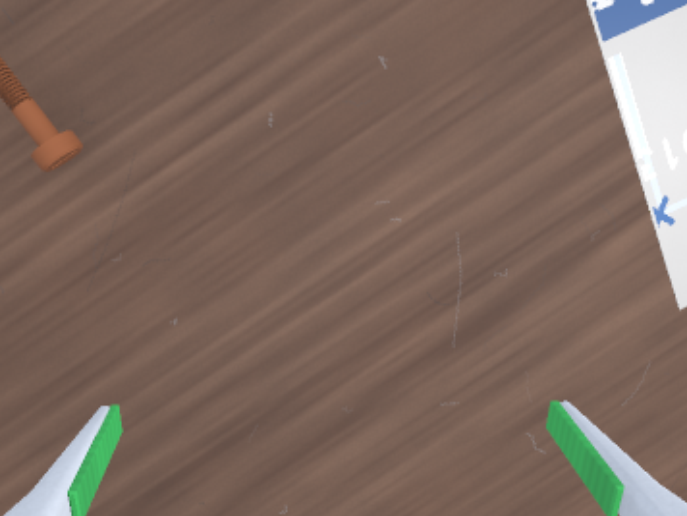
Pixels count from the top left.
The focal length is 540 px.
Is the bolt seen at (26,111) at a distance of less than 7.1 centimetres from the tips of the gripper fingers?
A. Yes B. No

B

How far in front of the tool tip does the point at (485,515) sit along the gripper's pointing direction, ignoring sideways offset?

2.1 centimetres

What is the distance between the camera and the point at (253,95)?
A. 13.8 centimetres B. 20.0 centimetres

A

